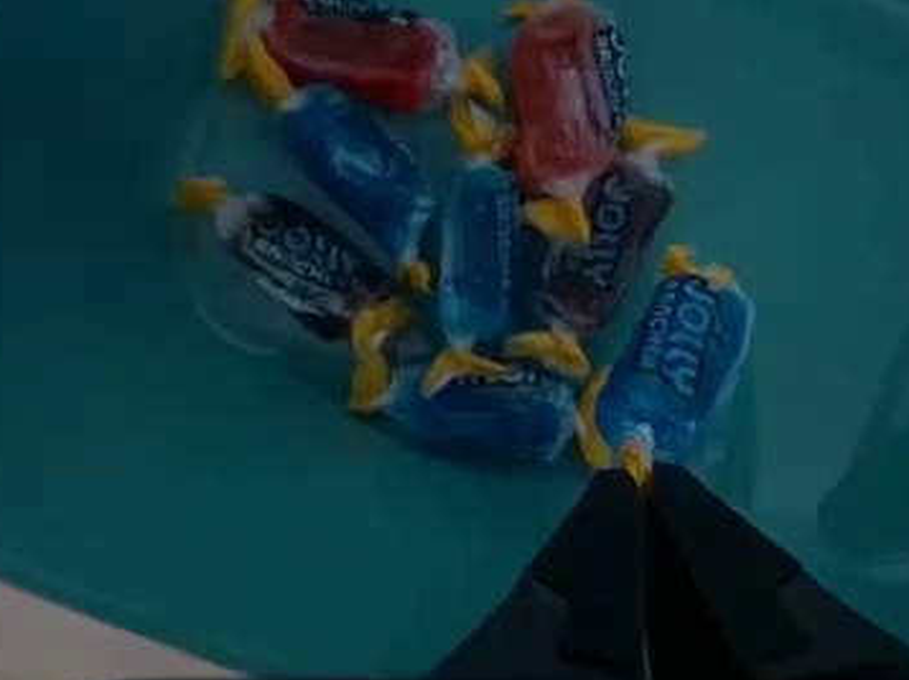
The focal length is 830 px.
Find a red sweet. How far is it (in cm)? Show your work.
Location: (355, 44)
Edges: (268, 21), (446, 74)
Size in the image = sqrt((446 - 268)^2 + (74 - 21)^2) = 186 px
Real size: about 3.2 cm
Depth = focal length * real size / size in the image = 830 * 3.2 / 186 = 14.3 cm
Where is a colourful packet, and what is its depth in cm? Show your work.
Location: (347, 151)
Edges: (229, 23), (421, 230)
Size in the image = sqrt((421 - 229)^2 + (230 - 23)^2) = 282 px
Real size: about 5.0 cm
Depth = focal length * real size / size in the image = 830 * 5.0 / 282 = 14.7 cm
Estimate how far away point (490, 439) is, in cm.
14.9
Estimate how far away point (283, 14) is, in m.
0.14
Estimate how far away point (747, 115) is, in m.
0.16
